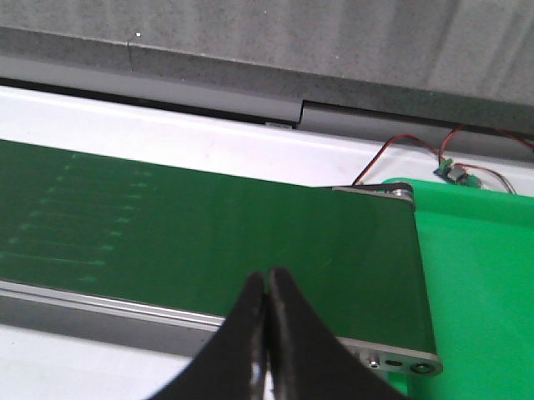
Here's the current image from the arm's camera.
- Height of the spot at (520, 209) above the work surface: 2.5 cm.
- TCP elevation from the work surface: 23.5 cm.
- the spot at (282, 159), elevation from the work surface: 0.0 cm.
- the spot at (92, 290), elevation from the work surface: 6.8 cm.
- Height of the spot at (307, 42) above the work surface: 9.4 cm.
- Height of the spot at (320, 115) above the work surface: 2.2 cm.
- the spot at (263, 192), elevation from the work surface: 6.9 cm.
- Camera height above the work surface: 33.9 cm.
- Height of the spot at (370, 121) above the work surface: 2.5 cm.
